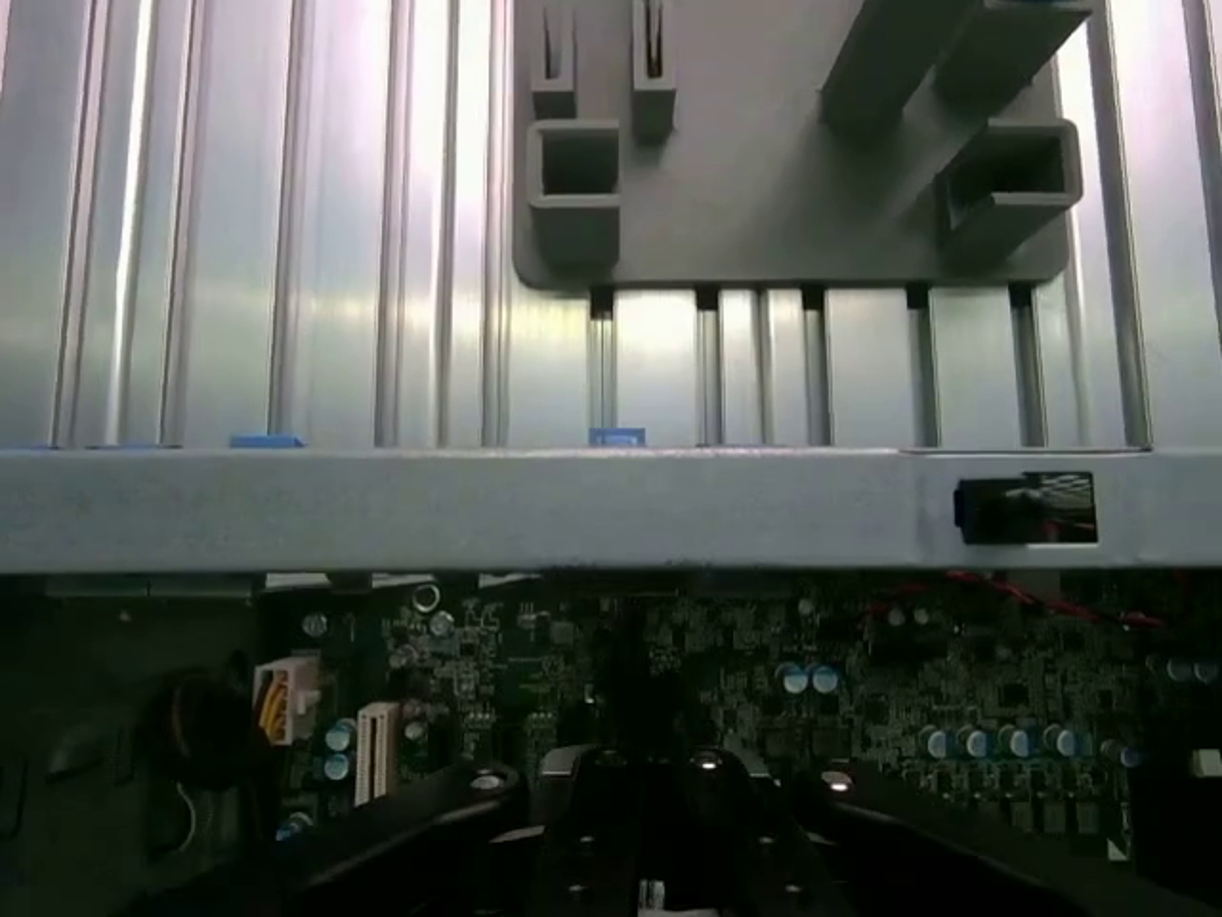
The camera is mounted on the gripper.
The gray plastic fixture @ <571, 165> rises 4 cm from the table.
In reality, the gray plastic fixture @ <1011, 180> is 4 cm wide.
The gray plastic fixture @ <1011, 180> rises 5 cm from the table.
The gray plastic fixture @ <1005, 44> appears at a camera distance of 26 cm.
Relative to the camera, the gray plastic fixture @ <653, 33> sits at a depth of 27 cm.
